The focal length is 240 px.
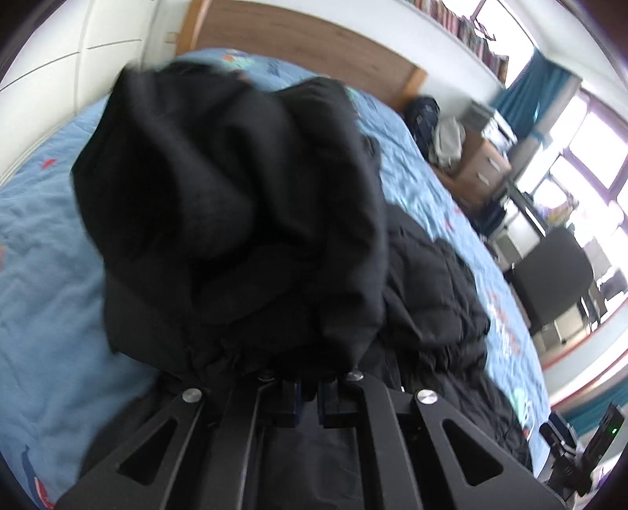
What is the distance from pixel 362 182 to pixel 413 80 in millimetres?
1755

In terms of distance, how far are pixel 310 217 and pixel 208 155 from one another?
1.46 inches

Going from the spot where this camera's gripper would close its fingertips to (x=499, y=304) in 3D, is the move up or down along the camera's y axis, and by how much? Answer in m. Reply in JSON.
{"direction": "down", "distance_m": 0.081}

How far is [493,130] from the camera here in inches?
47.28

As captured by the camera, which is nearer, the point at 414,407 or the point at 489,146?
the point at 414,407

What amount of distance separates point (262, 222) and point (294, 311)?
1.32 inches

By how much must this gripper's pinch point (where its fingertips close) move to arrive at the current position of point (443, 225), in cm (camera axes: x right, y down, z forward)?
(40.8, -15.5, 53.2)

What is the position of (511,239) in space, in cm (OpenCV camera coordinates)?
(169.5, -21.7, 151.8)

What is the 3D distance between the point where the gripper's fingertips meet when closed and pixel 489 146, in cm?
188.5

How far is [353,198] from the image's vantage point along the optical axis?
72mm

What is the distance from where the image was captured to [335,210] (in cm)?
7.5

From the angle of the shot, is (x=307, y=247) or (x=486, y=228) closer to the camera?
(x=307, y=247)

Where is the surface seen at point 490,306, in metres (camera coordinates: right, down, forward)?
(0.472, 0.110, 0.505)

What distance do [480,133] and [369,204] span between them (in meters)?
1.940

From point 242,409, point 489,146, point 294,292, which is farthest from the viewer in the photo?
point 489,146

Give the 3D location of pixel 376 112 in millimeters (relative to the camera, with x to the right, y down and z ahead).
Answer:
(355, -823, 1082)

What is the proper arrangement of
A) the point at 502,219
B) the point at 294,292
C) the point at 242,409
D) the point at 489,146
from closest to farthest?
the point at 242,409
the point at 294,292
the point at 489,146
the point at 502,219

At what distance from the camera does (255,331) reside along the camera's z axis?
0.089m

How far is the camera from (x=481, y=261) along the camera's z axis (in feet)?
2.138

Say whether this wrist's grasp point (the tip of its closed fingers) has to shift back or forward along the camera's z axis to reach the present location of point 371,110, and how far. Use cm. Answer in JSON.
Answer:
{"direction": "forward", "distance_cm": 93.4}

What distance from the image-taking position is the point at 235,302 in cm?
8.0

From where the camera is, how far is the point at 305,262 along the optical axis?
0.080 m

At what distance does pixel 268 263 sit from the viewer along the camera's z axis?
8.0 centimetres

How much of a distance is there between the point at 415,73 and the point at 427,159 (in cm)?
63.9

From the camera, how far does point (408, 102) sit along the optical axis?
1280mm
